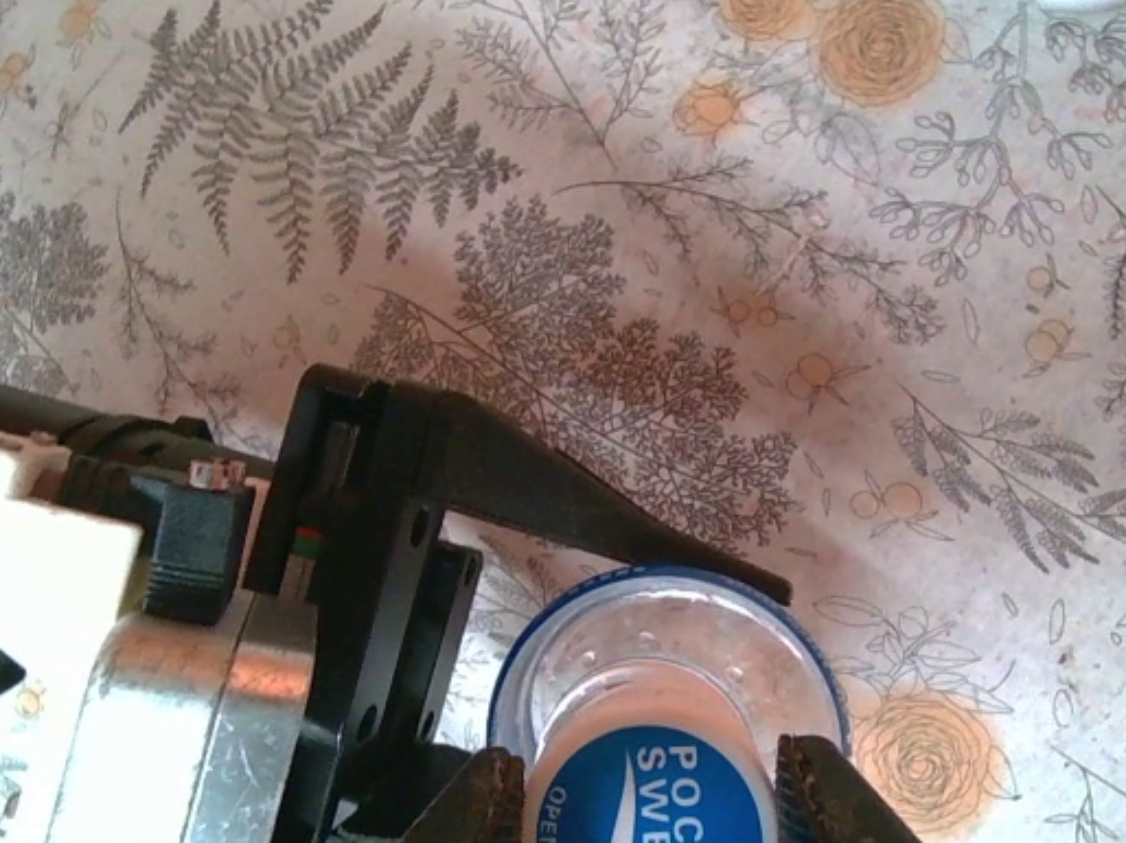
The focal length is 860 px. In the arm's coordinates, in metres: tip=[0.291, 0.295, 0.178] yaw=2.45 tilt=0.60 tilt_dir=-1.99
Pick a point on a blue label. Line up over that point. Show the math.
Blue label: pixel (649, 826)
Spot straight below the gripper: (647, 786)
Gap right in the image: about 0.001 m
Gap up in the image: about -0.003 m
Image right, in the arm's axes = (cos(yaw), sin(yaw)) = (cos(2.45), sin(2.45)) = (-0.770, 0.638)
Image up, in the arm's axes = (-sin(yaw), cos(yaw)) = (-0.638, -0.770)
Move = gap right * image right + gap up * image up = 0.001 * (-0.770, 0.638) + (-0.003) * (-0.638, -0.770) = (0.001, 0.003) m
New position = tip + move = (0.291, 0.295) + (0.001, 0.003) = (0.292, 0.298) m
Length of the move = sqrt(0.001^2 + 0.003^2) = 0.003 m
Lined up before moving (within 0.02 m)? 0.003 < 0.02, so yes
